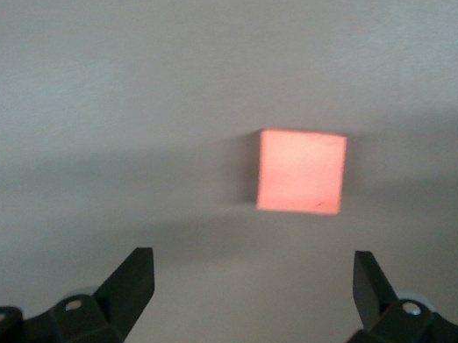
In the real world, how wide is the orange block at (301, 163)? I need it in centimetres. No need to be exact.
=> About 6 centimetres across.
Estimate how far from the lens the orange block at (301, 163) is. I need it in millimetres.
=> 266 millimetres.
